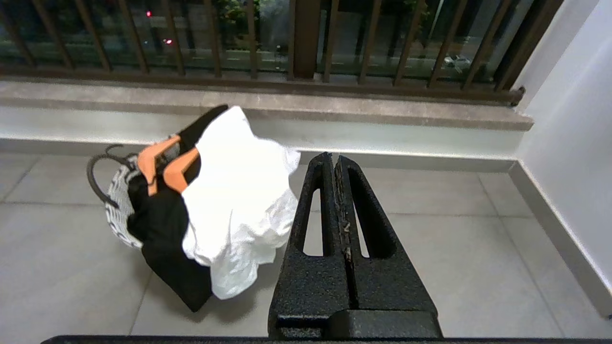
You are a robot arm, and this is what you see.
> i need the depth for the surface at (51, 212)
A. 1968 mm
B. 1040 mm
B.
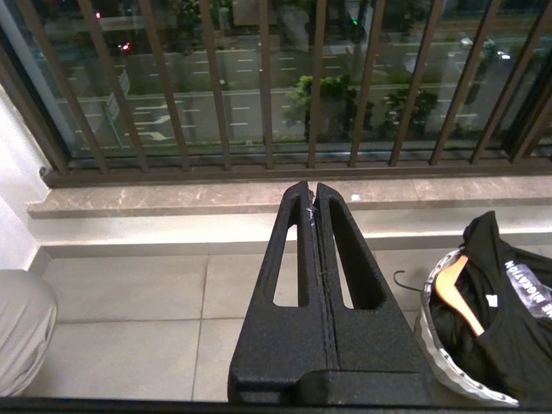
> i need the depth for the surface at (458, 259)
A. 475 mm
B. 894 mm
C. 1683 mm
B.
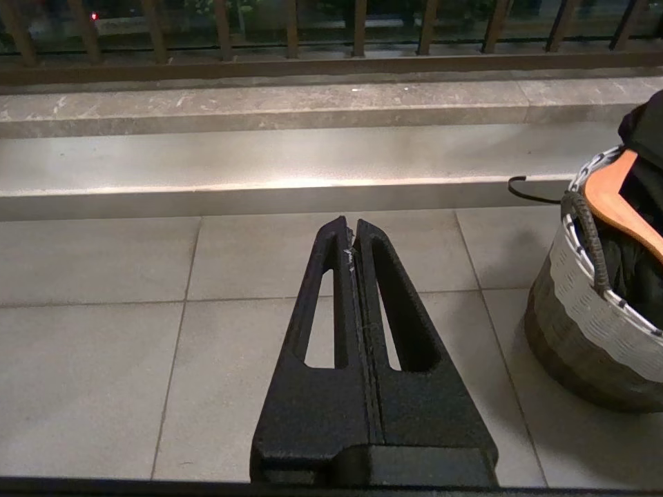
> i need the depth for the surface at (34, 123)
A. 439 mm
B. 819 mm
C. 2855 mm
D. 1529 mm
B.
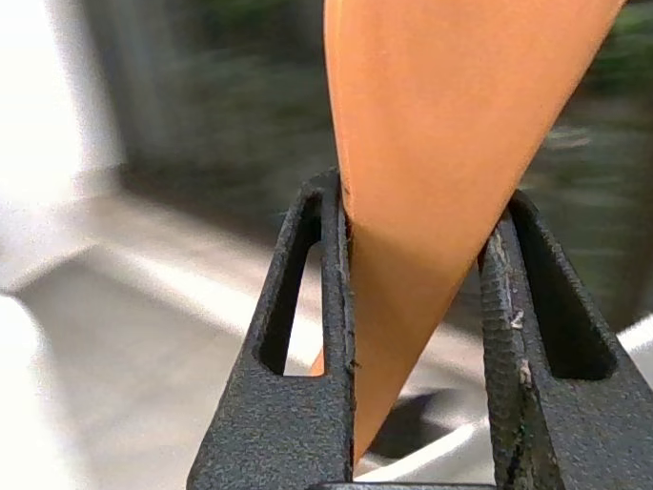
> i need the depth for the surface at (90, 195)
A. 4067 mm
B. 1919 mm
B.
